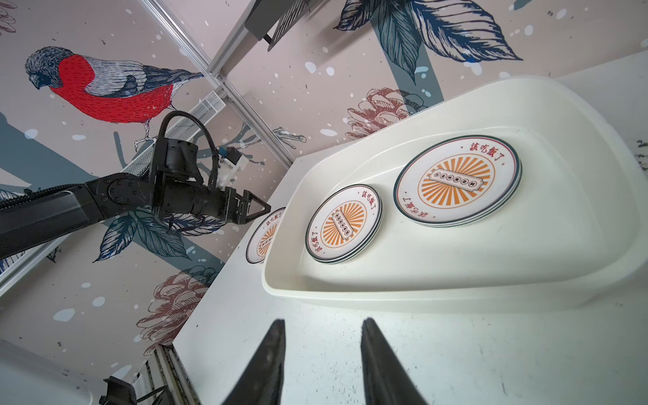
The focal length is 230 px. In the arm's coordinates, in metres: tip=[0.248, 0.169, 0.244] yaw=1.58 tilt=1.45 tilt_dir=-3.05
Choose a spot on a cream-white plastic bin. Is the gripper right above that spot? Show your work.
Cream-white plastic bin: at (438, 294)
Going straight down, the gripper lands: below the image
Offset right in the image ≈ 0.036 m
Offset up in the image ≈ 0.075 m
Image right, in the arm's axes = (cos(yaw), sin(yaw)) = (cos(1.58), sin(1.58)) = (-0.009, 1.000)
Image up, in the arm's axes = (-sin(yaw), cos(yaw)) = (-1.000, -0.009)
Move = offset right × image right + offset up × image up = 0.036 × (-0.009, 1.000) + 0.075 × (-1.000, -0.009) = (-0.075, 0.035) m
Target = tip + move = (0.248, 0.169) + (-0.075, 0.035) = (0.173, 0.204) m
Distance to move = √((-0.075)² + 0.035²) = 0.083 m
Lined up (within 0.02 m)? 0.083 ≥ 0.02, so no
